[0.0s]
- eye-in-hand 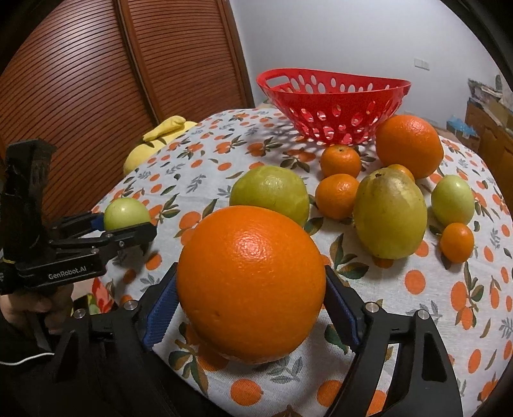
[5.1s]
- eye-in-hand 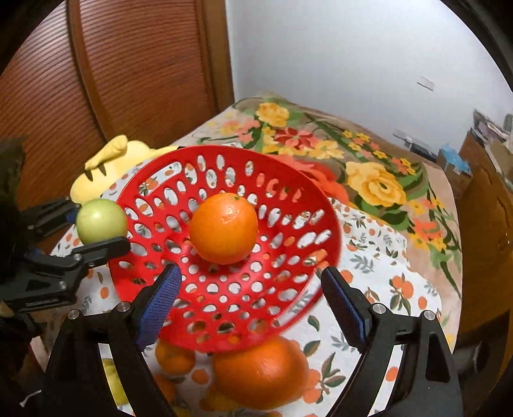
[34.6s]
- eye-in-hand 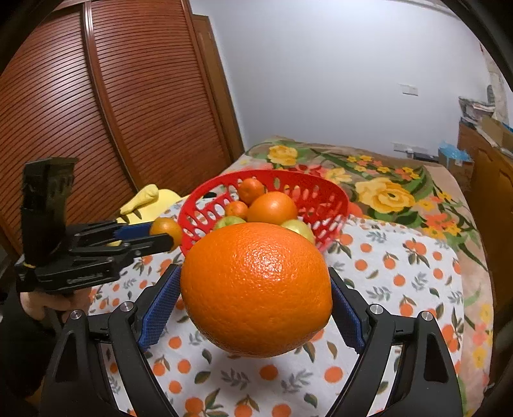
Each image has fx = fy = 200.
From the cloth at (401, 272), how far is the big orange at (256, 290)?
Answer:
26.3 cm
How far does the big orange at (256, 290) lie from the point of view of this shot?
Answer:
7.4 cm
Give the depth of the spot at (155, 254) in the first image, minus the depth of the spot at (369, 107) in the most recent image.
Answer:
-126.0 cm
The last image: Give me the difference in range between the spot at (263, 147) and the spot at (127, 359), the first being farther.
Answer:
126.7 cm
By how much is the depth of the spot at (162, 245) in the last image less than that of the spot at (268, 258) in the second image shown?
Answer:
7.3 cm
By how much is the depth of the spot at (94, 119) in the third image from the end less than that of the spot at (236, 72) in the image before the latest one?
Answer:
126.0 cm
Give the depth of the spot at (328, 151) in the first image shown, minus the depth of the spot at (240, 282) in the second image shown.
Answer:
-4.2 cm
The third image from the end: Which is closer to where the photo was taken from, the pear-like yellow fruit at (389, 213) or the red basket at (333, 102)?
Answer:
the pear-like yellow fruit
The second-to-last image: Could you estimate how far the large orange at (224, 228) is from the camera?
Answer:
19.8 cm
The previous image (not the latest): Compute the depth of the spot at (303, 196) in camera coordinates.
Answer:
21.9 cm
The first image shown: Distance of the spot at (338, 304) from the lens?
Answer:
7.8 cm
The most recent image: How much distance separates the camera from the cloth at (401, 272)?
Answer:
21.5 cm
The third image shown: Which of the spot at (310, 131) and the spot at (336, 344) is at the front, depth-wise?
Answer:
the spot at (336, 344)
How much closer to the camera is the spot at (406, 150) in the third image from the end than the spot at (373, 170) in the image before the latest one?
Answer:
62.0 cm
